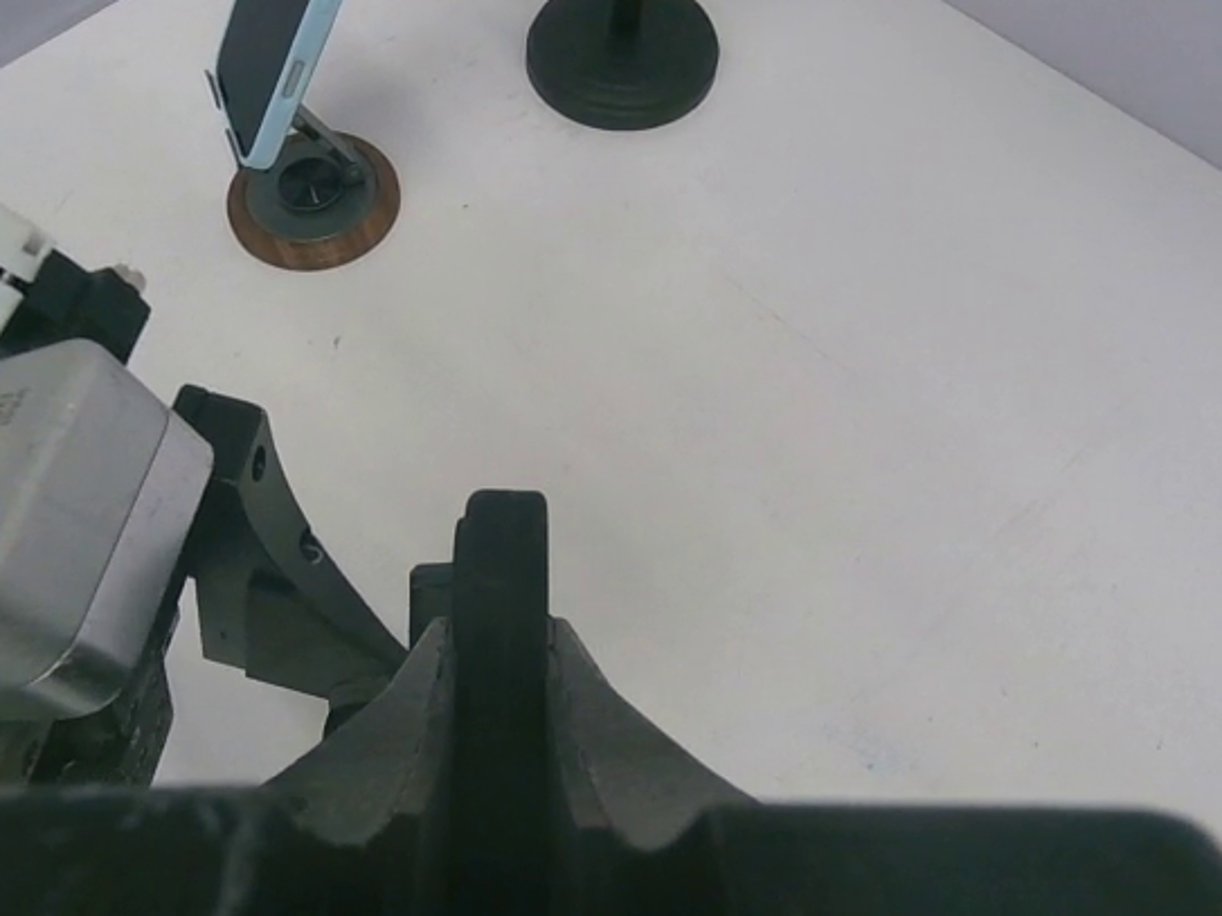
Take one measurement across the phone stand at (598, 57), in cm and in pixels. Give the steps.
Physical span ≈ 10.9 cm
Endpoints: (527, 57), (716, 57)
Span in pixels = 716 − 527 = 189 px
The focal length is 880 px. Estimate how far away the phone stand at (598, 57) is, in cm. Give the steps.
Depth = focal length × physical span ÷ span in pixels = 880 × 10.9 ÷ 189 = 50.8 cm
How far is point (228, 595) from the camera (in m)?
0.21
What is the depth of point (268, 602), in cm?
20.9
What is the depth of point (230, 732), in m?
0.37
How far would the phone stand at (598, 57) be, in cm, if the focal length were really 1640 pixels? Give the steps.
Depth = focal length × physical span ÷ span in pixels = 1640 × 10.9 ÷ 189 = 94.6 cm
